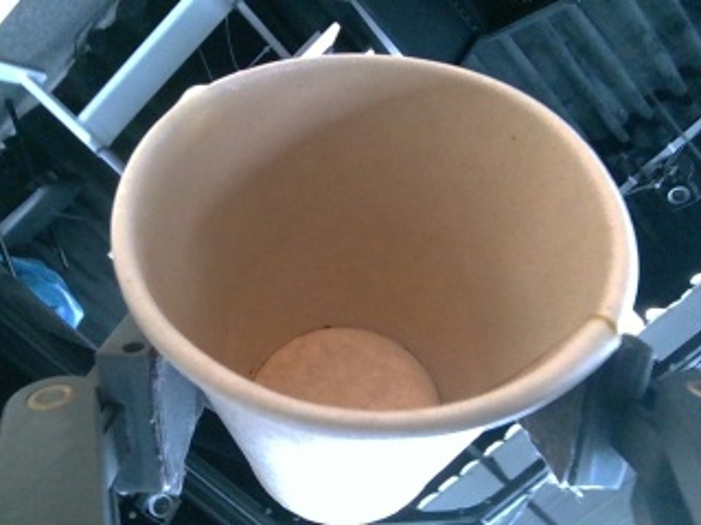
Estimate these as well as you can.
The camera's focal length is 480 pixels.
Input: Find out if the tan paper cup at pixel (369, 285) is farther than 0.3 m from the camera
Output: No
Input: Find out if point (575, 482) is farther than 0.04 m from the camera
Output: Yes
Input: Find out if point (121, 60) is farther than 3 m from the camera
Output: No
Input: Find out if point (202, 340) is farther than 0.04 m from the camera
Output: Yes
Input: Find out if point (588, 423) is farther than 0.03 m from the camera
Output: Yes
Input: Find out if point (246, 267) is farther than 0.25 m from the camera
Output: No
